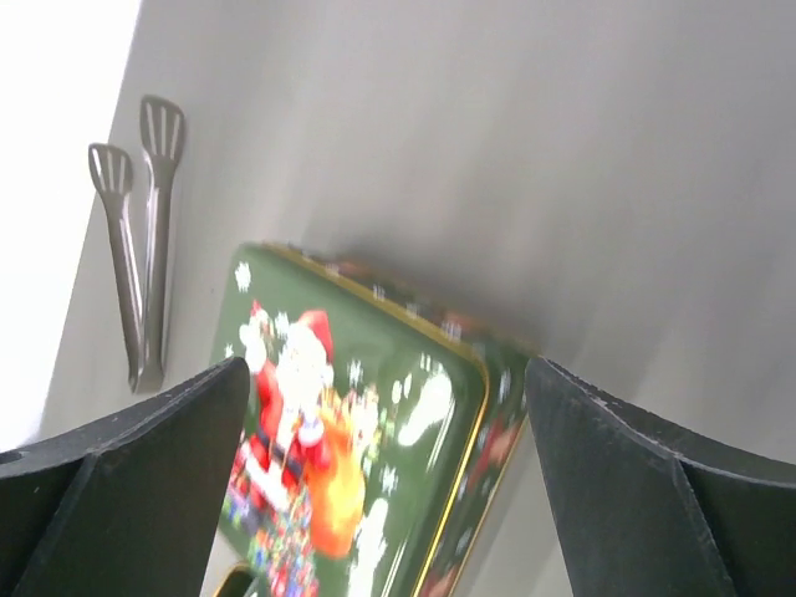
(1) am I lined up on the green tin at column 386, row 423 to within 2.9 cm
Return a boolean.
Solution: false
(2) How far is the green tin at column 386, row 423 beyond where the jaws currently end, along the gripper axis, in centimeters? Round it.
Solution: 1
